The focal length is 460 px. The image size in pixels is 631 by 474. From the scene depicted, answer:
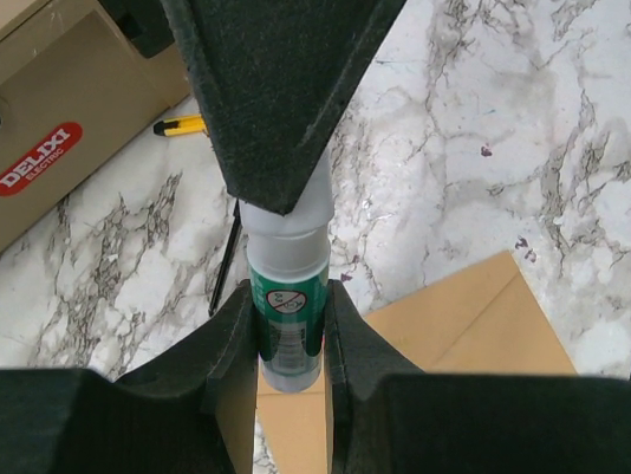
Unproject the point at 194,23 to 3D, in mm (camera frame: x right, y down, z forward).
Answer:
(-19, -33, 70)

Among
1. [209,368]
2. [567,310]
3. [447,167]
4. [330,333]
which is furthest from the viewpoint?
[447,167]

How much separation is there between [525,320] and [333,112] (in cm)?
30.7

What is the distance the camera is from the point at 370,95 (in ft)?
1.314

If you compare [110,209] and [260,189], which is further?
[110,209]

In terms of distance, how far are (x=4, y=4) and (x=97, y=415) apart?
0.276 meters

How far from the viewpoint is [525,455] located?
30 mm

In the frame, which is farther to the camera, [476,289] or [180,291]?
[180,291]

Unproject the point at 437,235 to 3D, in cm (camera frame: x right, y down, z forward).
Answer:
(9.5, -0.1, 36.1)

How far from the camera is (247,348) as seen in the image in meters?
0.113

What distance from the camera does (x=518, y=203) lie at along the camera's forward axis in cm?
36.0

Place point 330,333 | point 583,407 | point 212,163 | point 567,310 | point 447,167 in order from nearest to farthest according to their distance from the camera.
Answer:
point 583,407 → point 330,333 → point 567,310 → point 447,167 → point 212,163

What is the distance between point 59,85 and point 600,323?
41.3 centimetres

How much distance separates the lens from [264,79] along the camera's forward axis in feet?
0.246

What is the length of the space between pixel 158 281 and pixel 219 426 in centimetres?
32.1

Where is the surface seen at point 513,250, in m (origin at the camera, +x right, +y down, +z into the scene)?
(0.151, 0.010, 0.351)

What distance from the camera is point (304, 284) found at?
0.114m

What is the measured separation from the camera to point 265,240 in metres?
0.104

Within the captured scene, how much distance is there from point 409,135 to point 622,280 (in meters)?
0.193

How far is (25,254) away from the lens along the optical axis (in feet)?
1.318

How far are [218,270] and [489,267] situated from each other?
0.694ft

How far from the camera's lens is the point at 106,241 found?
395 millimetres

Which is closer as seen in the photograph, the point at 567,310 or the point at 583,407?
the point at 583,407
